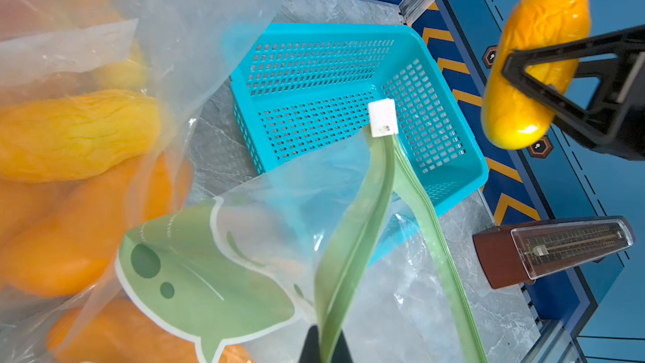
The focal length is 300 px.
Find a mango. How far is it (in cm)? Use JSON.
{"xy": [60, 138], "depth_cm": 19.9}
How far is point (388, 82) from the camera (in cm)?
54.7
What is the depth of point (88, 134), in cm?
20.8
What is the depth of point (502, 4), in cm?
61.7
